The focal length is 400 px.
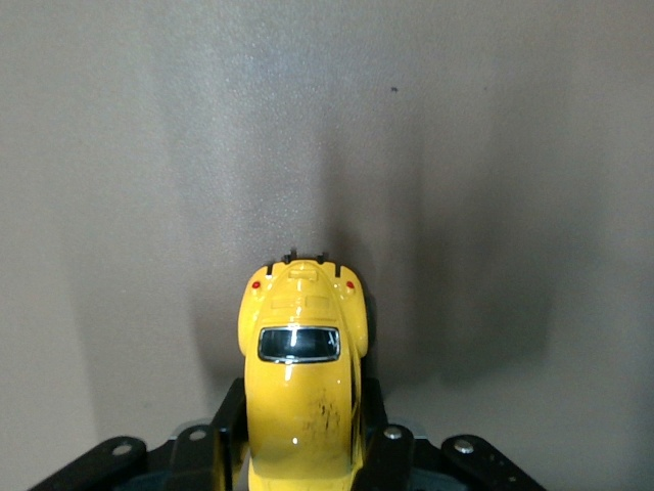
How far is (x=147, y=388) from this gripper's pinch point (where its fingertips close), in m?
0.066

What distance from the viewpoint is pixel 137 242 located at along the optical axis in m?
0.149

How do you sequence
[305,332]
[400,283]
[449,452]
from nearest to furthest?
1. [449,452]
2. [305,332]
3. [400,283]

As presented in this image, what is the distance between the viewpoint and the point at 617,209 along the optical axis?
0.140 m

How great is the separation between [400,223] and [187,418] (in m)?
0.121

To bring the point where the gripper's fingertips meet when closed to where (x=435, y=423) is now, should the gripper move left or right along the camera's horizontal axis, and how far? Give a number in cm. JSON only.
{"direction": "right", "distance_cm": 5.4}

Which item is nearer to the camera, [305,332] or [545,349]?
[305,332]

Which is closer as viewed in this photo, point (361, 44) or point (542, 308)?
point (361, 44)

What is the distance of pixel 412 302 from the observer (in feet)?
0.496

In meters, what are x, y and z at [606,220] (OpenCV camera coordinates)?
(0.099, -0.011, 0.141)

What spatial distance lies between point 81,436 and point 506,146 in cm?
20.9

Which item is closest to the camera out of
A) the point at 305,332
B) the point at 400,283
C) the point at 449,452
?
the point at 449,452

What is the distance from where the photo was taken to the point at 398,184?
14.1 centimetres

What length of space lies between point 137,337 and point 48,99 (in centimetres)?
9.3

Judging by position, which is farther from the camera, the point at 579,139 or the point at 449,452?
the point at 579,139

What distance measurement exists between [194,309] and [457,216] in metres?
0.106

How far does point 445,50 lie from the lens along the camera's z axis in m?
0.129

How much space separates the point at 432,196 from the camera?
0.463 ft

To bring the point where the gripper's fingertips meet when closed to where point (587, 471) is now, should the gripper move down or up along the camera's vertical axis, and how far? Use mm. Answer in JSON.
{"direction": "down", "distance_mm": 32}

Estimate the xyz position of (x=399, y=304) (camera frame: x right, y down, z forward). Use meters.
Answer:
(0.026, 0.021, 0.152)

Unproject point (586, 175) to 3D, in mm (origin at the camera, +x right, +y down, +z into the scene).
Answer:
(90, -26, 137)

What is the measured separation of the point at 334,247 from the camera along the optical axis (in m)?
0.147

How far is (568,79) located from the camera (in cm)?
13.0

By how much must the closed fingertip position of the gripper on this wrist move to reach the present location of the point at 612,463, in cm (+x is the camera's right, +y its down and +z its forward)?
(13.0, 2.8, 0.2)

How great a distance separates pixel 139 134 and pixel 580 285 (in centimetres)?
17.1

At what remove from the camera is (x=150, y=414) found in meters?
0.168

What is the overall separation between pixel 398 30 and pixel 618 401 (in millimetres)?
166
